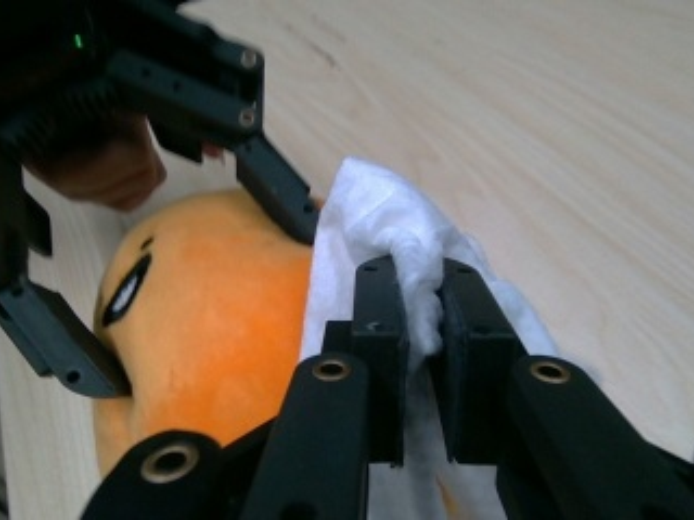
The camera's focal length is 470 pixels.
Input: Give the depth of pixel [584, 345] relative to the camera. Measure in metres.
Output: I'd say 0.198 m.
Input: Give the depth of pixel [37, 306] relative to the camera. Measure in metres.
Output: I'd say 0.128 m.
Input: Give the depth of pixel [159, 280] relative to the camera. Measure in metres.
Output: I'd say 0.138 m.
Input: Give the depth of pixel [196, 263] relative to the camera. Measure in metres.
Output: I'd say 0.124 m.
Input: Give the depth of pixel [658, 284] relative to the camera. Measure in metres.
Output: I'd say 0.211 m.
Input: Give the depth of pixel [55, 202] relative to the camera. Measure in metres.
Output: I'd say 0.303 m.
